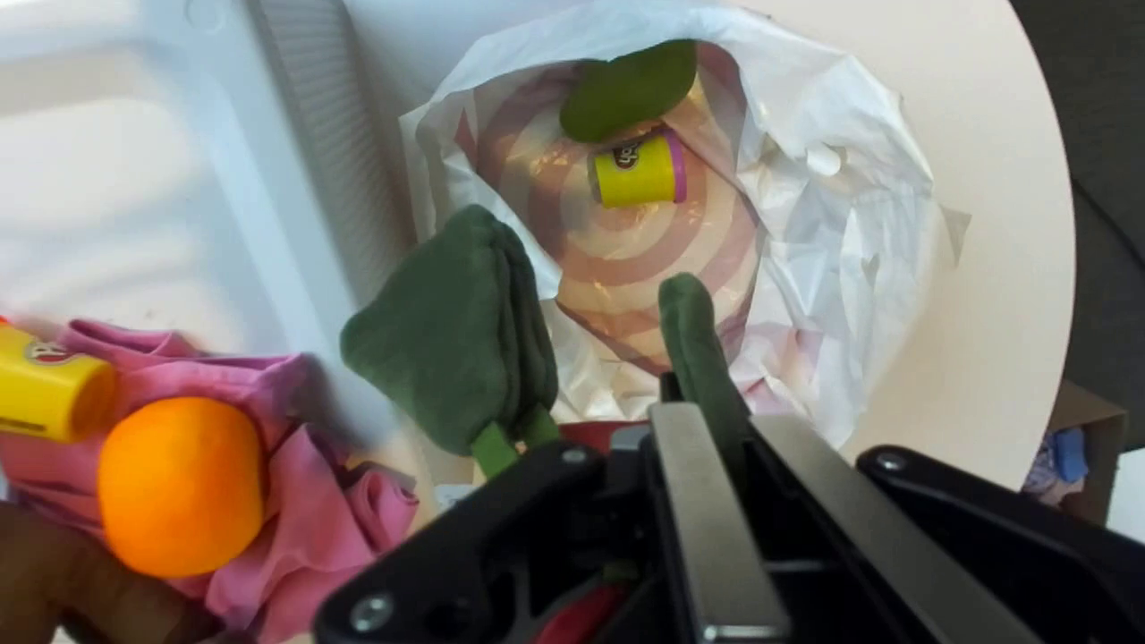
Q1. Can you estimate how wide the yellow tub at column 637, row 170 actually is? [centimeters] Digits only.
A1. 4.0

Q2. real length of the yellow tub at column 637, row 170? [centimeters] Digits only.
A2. 6.2

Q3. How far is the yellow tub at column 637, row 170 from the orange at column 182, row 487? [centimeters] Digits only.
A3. 30.3

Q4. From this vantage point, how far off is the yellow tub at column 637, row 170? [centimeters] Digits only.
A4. 42.3

